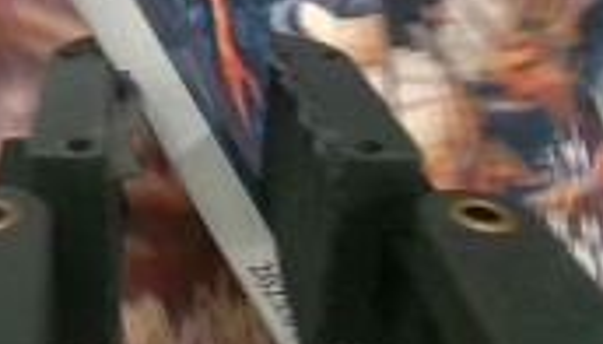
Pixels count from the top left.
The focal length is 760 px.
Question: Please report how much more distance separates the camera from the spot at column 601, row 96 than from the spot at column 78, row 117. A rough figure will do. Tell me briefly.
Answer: Around 172 mm, I think.

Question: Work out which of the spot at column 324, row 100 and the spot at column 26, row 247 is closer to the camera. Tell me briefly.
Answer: The spot at column 26, row 247 is nearer.

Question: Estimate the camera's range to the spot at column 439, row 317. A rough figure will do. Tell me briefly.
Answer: 71 mm, roughly.

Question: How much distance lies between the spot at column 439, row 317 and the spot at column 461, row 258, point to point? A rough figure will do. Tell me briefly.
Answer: Best guess: 6 mm.

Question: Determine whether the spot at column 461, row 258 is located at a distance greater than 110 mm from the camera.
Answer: No.

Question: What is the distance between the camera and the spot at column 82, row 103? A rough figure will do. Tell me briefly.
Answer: Around 87 mm.

